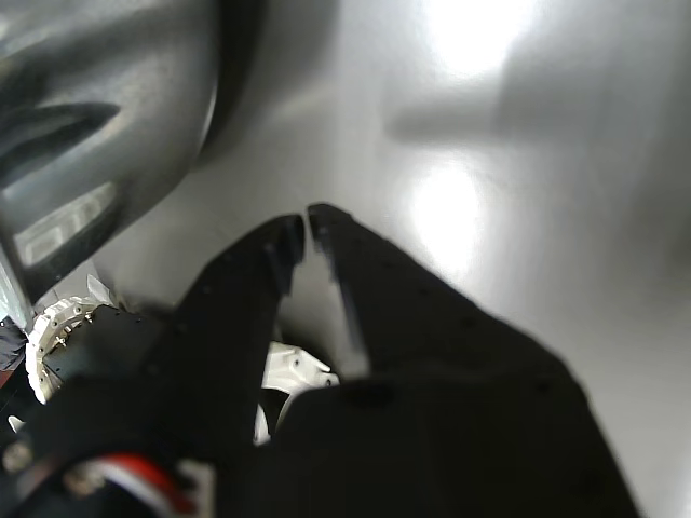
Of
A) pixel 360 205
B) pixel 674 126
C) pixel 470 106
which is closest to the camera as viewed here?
pixel 674 126

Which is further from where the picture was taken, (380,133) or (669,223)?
(380,133)

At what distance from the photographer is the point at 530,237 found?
0.125m

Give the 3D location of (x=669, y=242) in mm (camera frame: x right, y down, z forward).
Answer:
(89, -5, 96)

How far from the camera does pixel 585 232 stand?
11.3cm

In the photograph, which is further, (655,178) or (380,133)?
(380,133)

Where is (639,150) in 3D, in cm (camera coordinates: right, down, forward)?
(7.5, -2.7, 9.0)

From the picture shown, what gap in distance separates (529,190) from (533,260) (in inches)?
0.90

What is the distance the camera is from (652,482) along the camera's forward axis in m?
0.139

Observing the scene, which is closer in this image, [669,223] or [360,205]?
[669,223]

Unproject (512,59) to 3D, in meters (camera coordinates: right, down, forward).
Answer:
(0.044, -0.050, 0.098)

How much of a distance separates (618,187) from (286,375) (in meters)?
0.160

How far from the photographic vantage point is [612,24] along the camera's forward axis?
0.251ft

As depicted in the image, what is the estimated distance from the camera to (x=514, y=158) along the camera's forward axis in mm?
114

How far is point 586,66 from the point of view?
0.286 ft

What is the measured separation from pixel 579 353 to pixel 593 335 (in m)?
0.010

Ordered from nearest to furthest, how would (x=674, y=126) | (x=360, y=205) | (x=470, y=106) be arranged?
1. (x=674, y=126)
2. (x=470, y=106)
3. (x=360, y=205)

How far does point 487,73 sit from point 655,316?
0.281ft

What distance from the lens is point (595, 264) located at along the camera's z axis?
0.379 feet

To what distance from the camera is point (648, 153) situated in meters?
0.089

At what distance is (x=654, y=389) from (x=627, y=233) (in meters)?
0.062

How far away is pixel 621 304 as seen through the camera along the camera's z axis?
0.380ft

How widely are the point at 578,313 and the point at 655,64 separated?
0.081 m
